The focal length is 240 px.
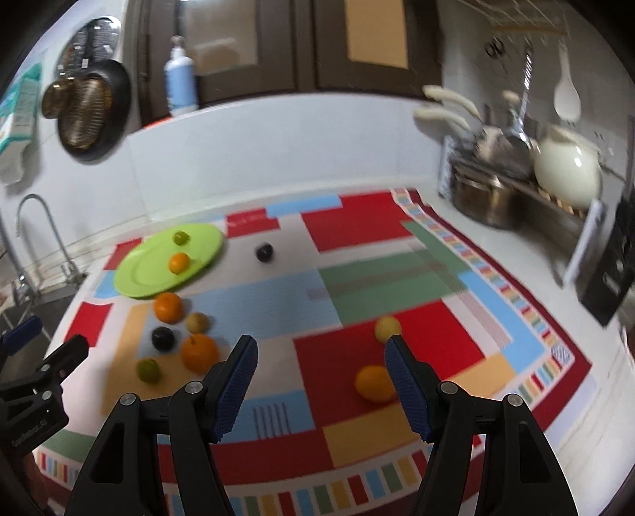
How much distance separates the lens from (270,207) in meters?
0.492

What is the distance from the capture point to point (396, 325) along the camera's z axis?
0.229 m

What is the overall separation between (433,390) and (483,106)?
604 millimetres

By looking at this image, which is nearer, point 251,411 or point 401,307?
point 251,411

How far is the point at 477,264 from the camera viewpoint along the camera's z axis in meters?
0.339

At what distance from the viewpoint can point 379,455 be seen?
0.150 metres

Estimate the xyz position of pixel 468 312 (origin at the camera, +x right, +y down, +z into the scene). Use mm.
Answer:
(185, 49, 263)

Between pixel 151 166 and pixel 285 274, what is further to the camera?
pixel 151 166

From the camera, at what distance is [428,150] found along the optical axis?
0.515 m

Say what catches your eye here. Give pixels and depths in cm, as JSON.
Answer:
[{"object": "pale fruit", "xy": [387, 327], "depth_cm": 22.9}, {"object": "orange fruit", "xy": [373, 383], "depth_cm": 18.2}]

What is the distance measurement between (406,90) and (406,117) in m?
0.113

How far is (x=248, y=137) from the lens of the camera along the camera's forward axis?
1.356 feet

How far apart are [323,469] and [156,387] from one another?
186mm

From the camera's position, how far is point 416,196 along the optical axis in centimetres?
53.2

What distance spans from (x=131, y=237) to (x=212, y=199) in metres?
0.221

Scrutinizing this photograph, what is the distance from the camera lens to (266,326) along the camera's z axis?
26.5 cm

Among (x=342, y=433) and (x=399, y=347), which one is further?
(x=342, y=433)

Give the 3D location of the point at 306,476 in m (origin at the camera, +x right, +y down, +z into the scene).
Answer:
(-0.011, 0.155, 0.139)
